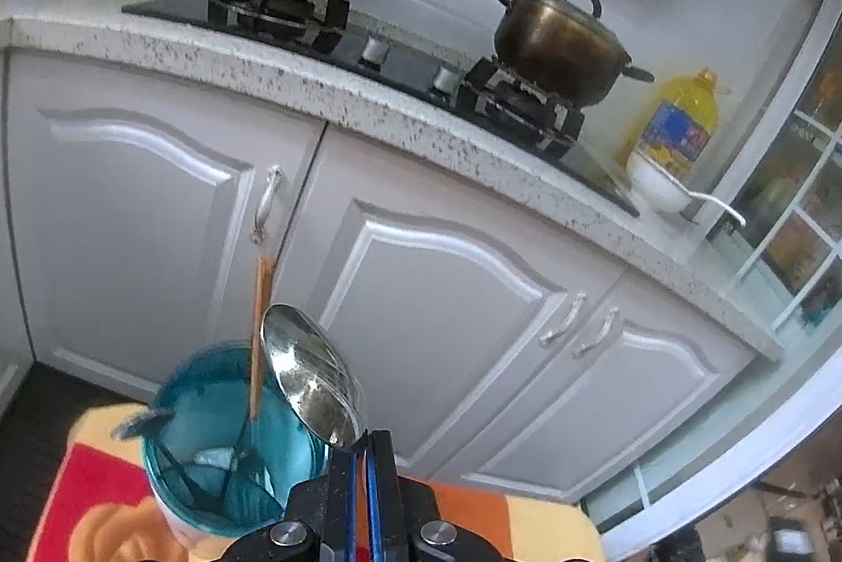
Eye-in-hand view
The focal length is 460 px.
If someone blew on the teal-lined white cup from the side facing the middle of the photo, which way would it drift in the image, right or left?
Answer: left
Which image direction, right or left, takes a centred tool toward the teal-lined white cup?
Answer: left
